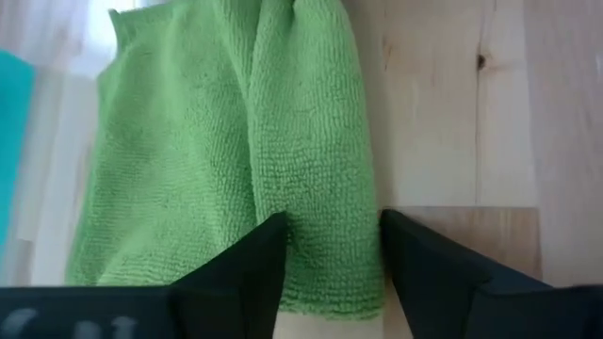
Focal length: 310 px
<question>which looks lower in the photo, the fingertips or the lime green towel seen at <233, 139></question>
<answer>The fingertips.</answer>
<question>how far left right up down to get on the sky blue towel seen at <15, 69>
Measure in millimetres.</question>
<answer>Left 238 mm; up 51 mm.</answer>
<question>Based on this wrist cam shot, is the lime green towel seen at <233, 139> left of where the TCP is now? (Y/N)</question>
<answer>Y.</answer>
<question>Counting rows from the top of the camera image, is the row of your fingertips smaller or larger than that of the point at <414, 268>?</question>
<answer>Smaller.</answer>
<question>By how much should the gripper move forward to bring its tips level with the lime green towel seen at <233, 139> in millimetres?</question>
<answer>35 mm.</answer>
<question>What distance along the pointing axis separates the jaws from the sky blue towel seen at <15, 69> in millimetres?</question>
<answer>154 mm.</answer>
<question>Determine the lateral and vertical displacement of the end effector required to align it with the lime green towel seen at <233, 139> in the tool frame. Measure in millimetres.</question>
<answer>Left 42 mm; up 23 mm.</answer>
